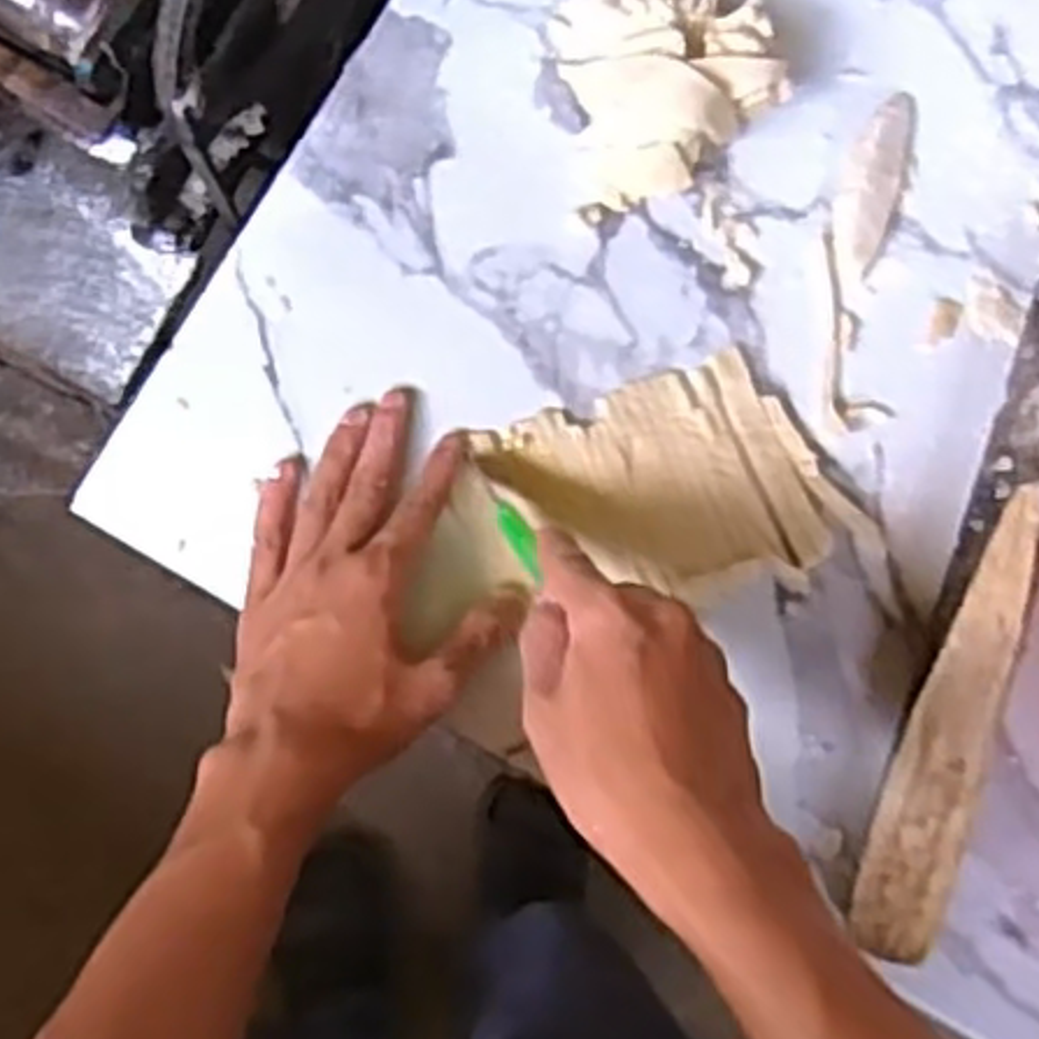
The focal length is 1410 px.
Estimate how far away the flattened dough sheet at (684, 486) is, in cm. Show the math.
Edge pixels: (474, 435), (849, 514)
True size ≈ 17.2 cm
Size in the image = √((849 - 474)² + (514 - 435)²) = 383 px
Distance from the camera = focal length × true size / size in the image = 1410 × 17.2 / 383 = 63.3 cm
